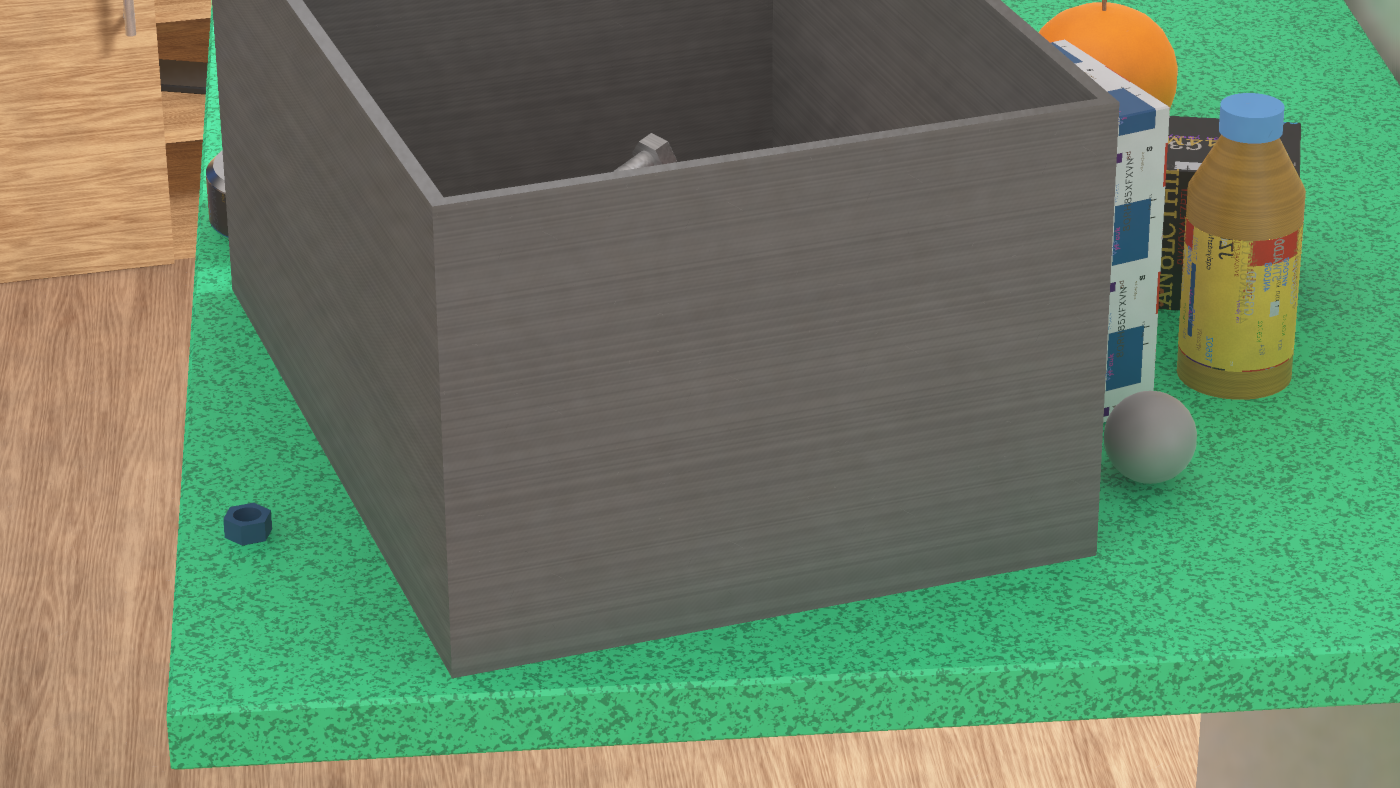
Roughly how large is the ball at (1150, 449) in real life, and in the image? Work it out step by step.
Physical size ≈ 4.2 cm
Edge pixels: (1150, 391), (1150, 483)
Size in the image = 483 - 391 = 92 px
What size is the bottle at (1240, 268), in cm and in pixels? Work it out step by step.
Physical size ≈ 14.9 cm
Edge pixels: (1232, 398), (1253, 93)
Size in the image = √((1253 - 1232)² + (398 - 93)²) = 306 px
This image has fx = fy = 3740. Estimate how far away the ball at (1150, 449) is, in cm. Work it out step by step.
Distance = focal length × physical size / size in the image = 3740 × 4.2 / 92 = 170.7 cm
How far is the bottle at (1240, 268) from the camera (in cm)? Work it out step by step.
Distance = focal length × physical size / size in the image = 3740 × 14.9 / 306 = 182.1 cm
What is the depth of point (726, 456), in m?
1.584
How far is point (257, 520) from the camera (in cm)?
168.7
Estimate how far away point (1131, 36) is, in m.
2.030
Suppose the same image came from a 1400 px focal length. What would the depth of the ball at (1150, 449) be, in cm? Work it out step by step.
Distance = focal length × physical size / size in the image = 1400 × 4.2 / 92 = 63.9 cm
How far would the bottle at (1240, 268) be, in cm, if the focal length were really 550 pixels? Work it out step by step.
Distance = focal length × physical size / size in the image = 550 × 14.9 / 306 = 26.8 cm
